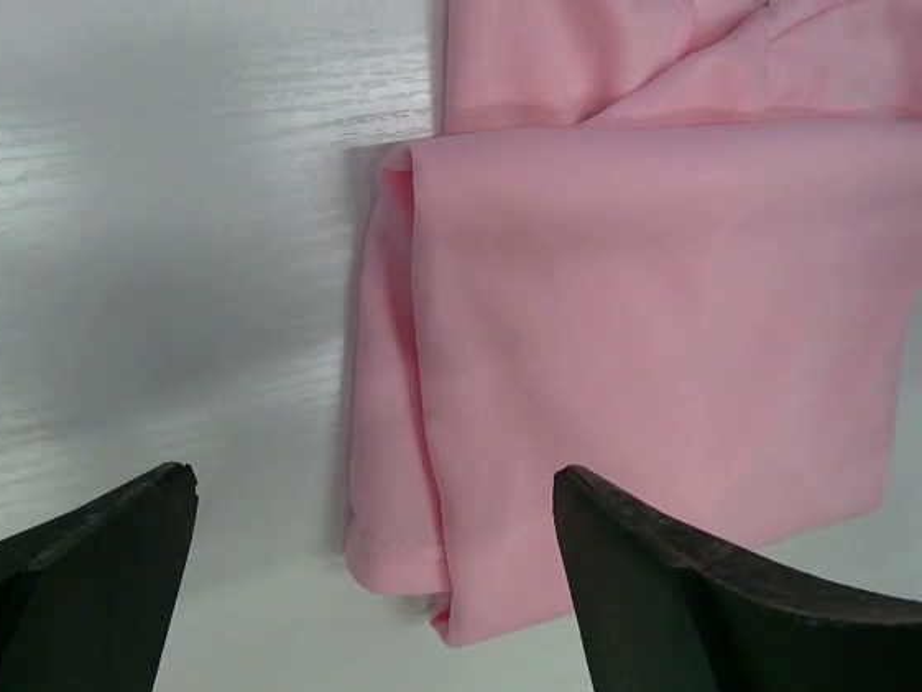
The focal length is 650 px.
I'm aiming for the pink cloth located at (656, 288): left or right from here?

For the pink cloth located at (656, 288), it's right.

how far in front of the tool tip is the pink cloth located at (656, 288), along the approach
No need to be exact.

7 centimetres.

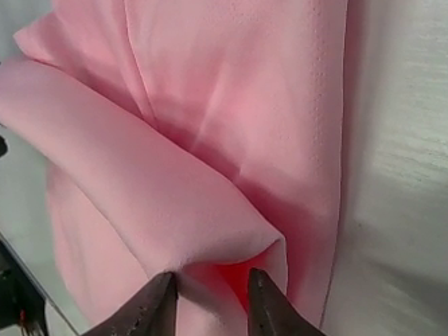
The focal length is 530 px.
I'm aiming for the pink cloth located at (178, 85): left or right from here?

For the pink cloth located at (178, 85), it's left.

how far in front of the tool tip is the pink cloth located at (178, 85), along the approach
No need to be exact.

8 centimetres.

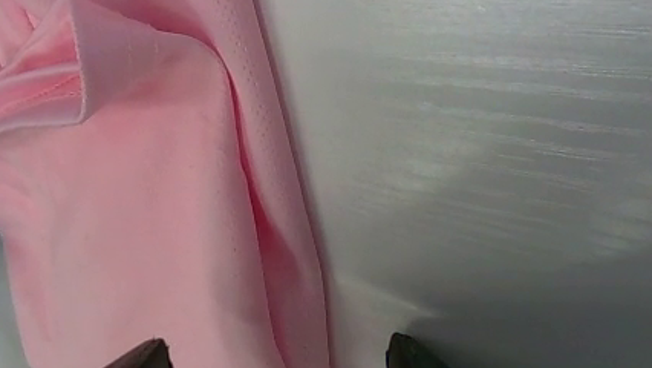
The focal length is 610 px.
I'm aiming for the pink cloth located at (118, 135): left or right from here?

For the pink cloth located at (118, 135), it's left.

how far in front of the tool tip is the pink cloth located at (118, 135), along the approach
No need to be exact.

7 centimetres.

